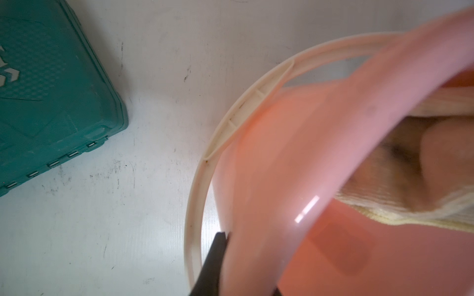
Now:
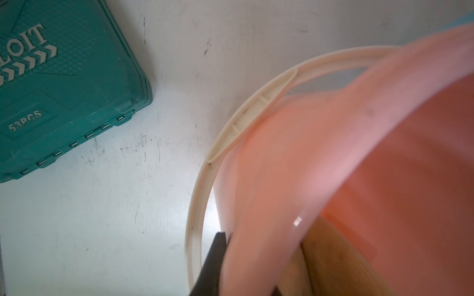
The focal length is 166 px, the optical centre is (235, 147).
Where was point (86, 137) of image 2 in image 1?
[49, 165]
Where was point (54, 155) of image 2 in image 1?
[6, 187]
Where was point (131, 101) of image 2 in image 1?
[104, 128]
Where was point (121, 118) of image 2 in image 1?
[91, 144]
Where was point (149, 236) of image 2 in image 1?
[119, 272]
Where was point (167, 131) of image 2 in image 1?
[144, 156]
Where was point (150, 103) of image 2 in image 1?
[126, 127]
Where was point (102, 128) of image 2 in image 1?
[69, 155]
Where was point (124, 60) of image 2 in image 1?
[98, 86]
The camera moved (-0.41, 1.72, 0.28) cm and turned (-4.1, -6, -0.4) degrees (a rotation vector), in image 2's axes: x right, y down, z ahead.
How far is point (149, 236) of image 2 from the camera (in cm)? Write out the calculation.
Same point in image 1: (119, 272)
Lens distortion: small, but non-square pixels can throw off triangulation
Depth ≈ 27.7 cm
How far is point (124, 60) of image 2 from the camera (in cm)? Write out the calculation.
Same point in image 1: (98, 86)
Lens distortion: small, but non-square pixels can throw off triangulation
Depth ≈ 20.1 cm
